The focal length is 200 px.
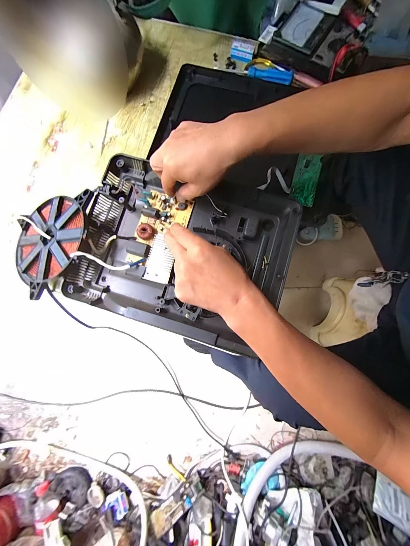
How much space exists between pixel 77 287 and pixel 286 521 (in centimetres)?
94.7

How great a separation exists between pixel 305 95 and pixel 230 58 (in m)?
0.333

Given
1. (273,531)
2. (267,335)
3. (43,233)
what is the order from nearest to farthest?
(267,335), (43,233), (273,531)

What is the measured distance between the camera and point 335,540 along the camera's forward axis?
1.970 feet

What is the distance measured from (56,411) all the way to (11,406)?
17.5cm

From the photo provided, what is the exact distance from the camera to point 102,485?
28.54 inches

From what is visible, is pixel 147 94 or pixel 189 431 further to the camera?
pixel 189 431

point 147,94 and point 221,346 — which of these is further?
point 147,94

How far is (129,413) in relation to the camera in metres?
0.771

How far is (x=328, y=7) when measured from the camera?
0.437 metres

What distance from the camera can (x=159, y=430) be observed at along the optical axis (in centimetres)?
76.0

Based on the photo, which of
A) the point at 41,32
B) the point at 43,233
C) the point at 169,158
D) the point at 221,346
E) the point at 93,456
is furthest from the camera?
the point at 93,456

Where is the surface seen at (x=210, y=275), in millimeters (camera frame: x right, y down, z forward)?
(7, 3, 242)

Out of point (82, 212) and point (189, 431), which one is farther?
point (189, 431)

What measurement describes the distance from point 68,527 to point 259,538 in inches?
24.20

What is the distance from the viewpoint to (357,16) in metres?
0.484

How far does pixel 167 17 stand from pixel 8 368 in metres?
1.245

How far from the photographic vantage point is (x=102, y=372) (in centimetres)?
80.7

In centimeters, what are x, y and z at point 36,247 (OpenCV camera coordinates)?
(-29.8, -4.5, 35.4)

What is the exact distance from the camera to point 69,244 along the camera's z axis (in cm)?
34.2

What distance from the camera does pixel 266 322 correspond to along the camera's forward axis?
0.239m

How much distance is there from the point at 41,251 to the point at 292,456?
100.1cm

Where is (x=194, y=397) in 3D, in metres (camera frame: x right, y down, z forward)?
(-0.041, 0.477, 0.772)
